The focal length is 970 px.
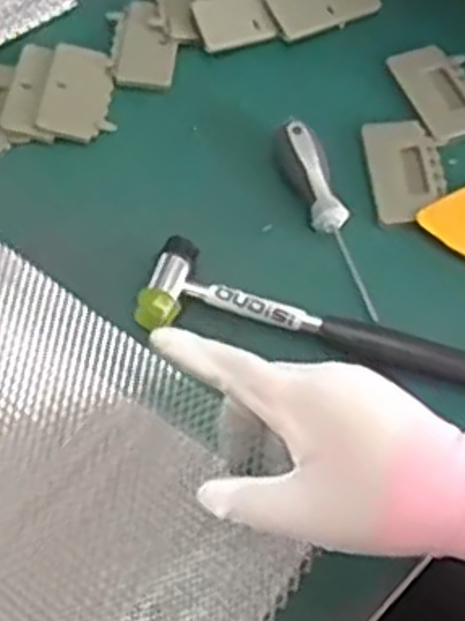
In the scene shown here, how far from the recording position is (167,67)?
0.718 m

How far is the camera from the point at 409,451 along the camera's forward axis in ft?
1.467

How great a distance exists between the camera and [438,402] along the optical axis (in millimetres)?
589

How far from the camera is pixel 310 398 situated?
44.6cm

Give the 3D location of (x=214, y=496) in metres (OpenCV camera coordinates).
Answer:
(-0.009, 0.089, 0.468)

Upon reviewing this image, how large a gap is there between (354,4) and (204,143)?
0.552 ft

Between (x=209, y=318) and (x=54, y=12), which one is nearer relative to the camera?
(x=209, y=318)

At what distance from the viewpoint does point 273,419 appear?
0.450 metres

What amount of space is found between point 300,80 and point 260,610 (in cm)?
39.4

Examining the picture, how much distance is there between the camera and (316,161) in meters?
0.653

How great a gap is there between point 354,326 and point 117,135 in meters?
0.229

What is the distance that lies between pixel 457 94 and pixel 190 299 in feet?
0.837

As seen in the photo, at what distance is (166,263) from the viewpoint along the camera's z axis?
1.989 feet

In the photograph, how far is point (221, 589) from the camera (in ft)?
1.553

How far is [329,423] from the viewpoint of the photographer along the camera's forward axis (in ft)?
1.451

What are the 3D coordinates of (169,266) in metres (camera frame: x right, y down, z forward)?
(-0.040, -0.027, 0.604)

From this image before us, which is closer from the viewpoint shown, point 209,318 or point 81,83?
point 209,318

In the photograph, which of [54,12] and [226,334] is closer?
[226,334]

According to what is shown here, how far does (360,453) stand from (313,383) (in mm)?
38

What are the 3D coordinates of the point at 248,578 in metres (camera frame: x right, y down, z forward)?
(0.007, 0.129, 0.474)

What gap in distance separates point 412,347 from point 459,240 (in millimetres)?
90
